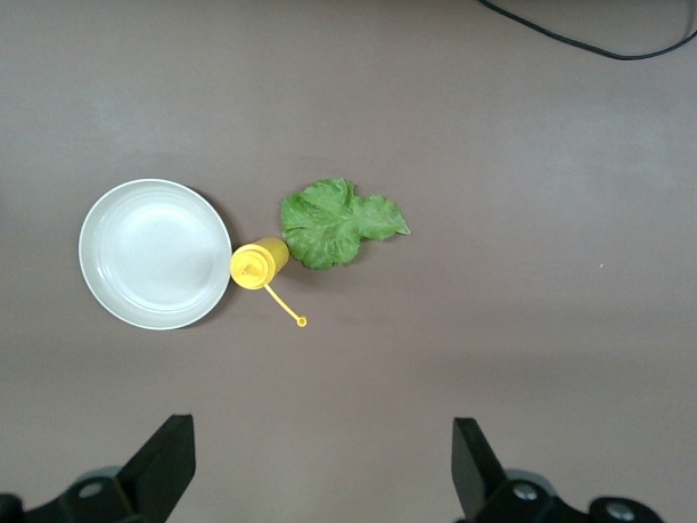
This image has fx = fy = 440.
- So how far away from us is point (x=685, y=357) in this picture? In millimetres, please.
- I'd say 626mm.
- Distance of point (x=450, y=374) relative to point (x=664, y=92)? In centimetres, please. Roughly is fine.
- About 48cm.
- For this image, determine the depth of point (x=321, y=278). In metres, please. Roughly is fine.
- About 0.61m from the camera.
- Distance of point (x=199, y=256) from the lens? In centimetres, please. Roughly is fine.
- I'd estimate 60cm.
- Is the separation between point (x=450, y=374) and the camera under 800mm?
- yes
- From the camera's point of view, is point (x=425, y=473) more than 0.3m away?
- yes
